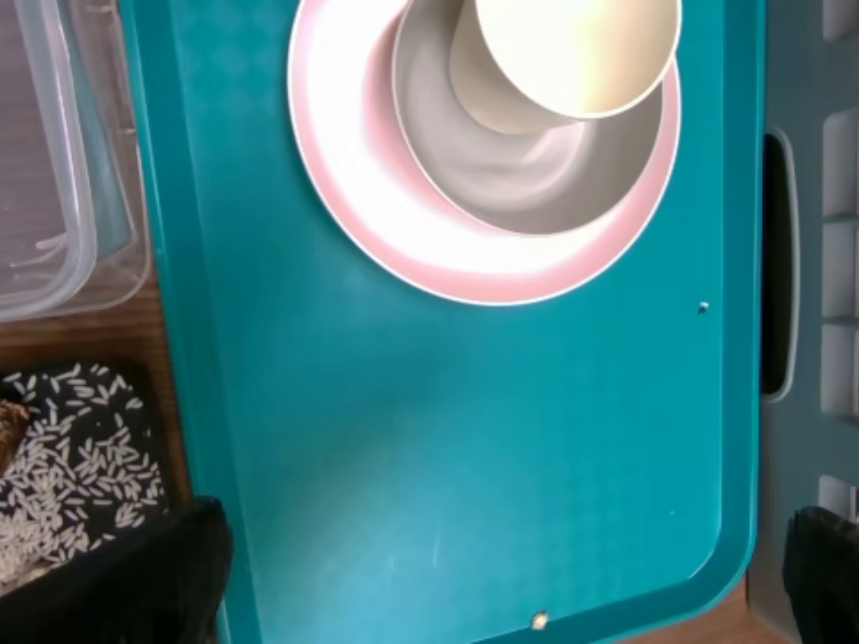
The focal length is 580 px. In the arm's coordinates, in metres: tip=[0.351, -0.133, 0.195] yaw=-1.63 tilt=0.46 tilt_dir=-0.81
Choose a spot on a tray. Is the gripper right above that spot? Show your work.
Tray: at (478, 466)
Spot straight below the gripper: (375, 342)
Gap right in the picture ≈ 0.052 m
Gap up in the picture ≈ -0.069 m
Picture right, in the arm's axes = (cos(yaw), sin(yaw)) = (cos(-1.63), sin(-1.63)) = (-0.059, -0.998)
Picture up, in the arm's axes = (-sin(yaw), cos(yaw)) = (0.998, -0.059)
Move = gap right × picture right + gap up × picture up = 0.052 × (-0.059, -0.998) + (-0.069) × (0.998, -0.059) = (-0.072, -0.048) m
New position = tip + move = (0.351, -0.133) + (-0.072, -0.048) = (0.279, -0.181) m
Distance to move = √((-0.072)² + (-0.048)²) = 0.087 m
Lined up (within 0.02 m)? 0.087 ≥ 0.02, so no
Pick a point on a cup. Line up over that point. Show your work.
Cup: at (557, 61)
Spot straight below the gripper: (375, 342)
Gap right in the picture ≈ 0.052 m
Gap up in the picture ≈ 0.108 m
Picture right, in the arm's axes = (cos(yaw), sin(yaw)) = (cos(-1.63), sin(-1.63)) = (-0.059, -0.998)
Picture up, in the arm's axes = (-sin(yaw), cos(yaw)) = (0.998, -0.059)
Move = gap right × picture right + gap up × picture up = 0.052 × (-0.059, -0.998) + 0.108 × (0.998, -0.059) = (0.105, -0.058) m
New position = tip + move = (0.351, -0.133) + (0.105, -0.058) = (0.456, -0.191) m
Distance to move = √(0.105² + (-0.058)²) = 0.120 m
Lined up before moving (within 0.02 m)? 0.120 ≥ 0.02, so no
